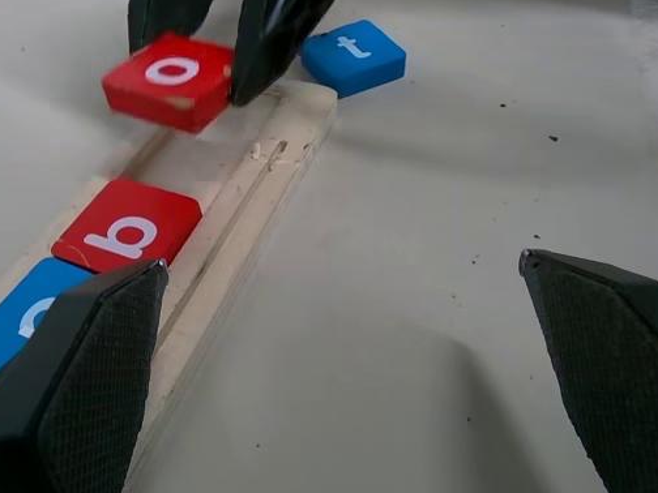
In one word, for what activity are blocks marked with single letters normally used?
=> Spelling
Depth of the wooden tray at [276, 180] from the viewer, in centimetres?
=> About 16.0 centimeters from the camera.
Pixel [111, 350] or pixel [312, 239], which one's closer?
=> Pixel [111, 350] is the nearer one.
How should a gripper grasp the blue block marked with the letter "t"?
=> Gently, by two opposite sides
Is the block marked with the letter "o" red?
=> Yes, the block marked with the letter "o" is red.
